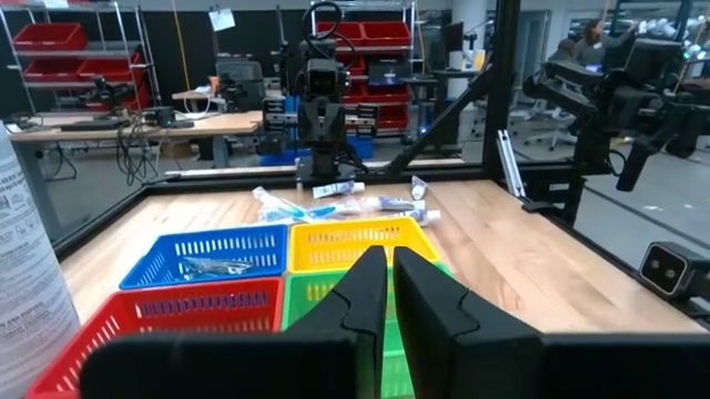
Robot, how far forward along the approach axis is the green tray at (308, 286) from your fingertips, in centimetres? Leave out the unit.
19.1

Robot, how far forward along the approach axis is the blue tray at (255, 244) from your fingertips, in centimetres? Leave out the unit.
29.6

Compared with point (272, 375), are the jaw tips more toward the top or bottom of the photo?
top

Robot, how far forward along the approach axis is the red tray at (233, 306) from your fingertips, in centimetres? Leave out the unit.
17.9

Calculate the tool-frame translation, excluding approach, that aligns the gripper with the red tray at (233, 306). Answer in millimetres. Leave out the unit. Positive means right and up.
-125, -145

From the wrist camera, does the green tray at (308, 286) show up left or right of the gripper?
left

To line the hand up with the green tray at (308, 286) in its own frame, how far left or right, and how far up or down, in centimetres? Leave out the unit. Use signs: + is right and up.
-5.6, -13.1

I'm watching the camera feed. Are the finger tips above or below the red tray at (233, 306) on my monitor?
above

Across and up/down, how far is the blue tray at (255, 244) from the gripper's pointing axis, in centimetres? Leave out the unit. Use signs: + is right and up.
-13.5, -14.0

